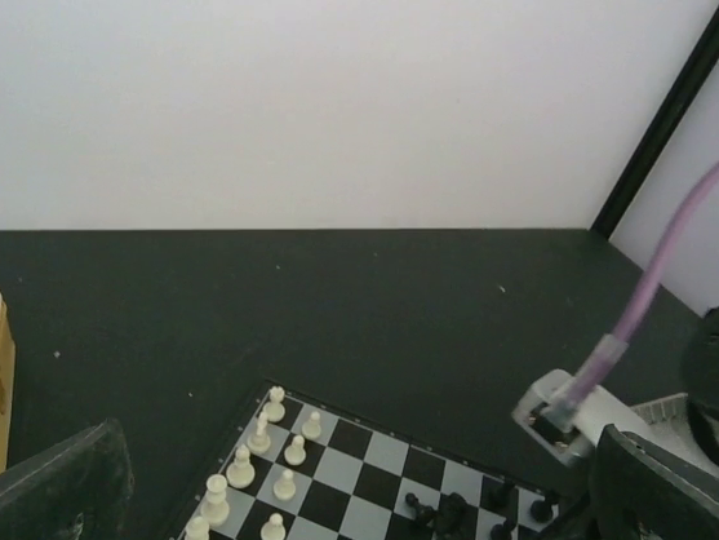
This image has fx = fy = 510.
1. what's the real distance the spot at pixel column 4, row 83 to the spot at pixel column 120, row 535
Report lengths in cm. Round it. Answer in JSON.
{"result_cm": 45}
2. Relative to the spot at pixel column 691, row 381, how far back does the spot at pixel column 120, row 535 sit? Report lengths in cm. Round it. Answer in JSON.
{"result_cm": 15}
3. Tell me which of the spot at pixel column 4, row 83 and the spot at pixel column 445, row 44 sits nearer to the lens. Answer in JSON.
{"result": "spot at pixel column 4, row 83"}
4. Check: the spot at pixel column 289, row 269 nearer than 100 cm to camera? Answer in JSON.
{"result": true}
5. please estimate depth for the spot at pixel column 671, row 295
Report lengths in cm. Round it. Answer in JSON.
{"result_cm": 77}
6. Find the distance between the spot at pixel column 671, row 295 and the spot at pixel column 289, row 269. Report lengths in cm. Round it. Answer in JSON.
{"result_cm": 59}
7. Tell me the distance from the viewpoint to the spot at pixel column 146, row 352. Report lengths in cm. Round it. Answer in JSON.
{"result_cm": 46}
